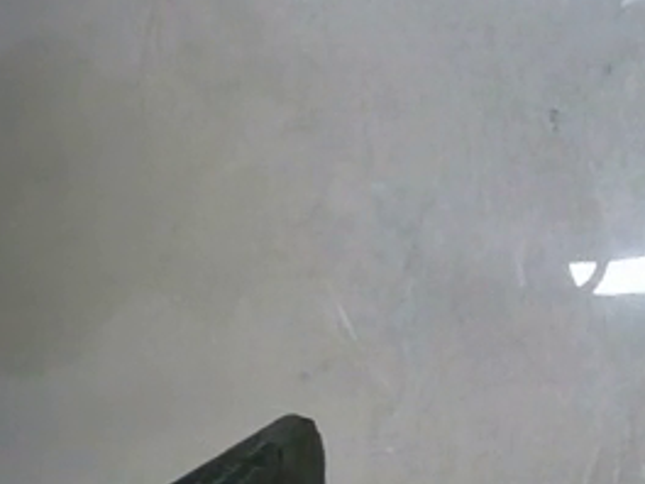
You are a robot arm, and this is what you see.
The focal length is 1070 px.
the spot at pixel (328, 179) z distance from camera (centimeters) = 23.9
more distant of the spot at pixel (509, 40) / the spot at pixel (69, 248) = spot at pixel (69, 248)
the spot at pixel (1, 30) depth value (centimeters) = 31.1
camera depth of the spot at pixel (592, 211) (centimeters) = 19.4
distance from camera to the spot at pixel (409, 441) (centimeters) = 23.6
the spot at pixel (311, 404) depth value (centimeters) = 25.6
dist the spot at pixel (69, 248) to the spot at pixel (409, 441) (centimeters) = 11.8
